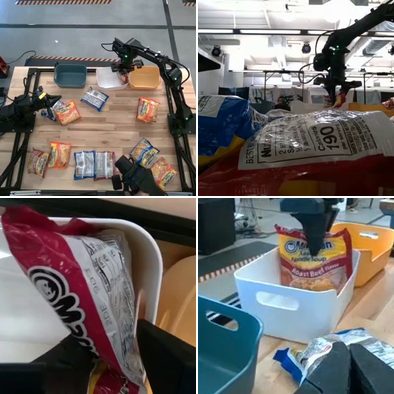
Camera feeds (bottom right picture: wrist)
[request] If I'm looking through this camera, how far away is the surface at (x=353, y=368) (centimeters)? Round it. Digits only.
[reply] 8
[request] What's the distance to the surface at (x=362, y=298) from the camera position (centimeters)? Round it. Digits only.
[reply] 52
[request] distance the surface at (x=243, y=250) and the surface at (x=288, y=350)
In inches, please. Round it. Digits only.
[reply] 140
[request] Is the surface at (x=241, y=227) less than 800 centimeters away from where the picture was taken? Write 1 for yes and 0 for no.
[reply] 1
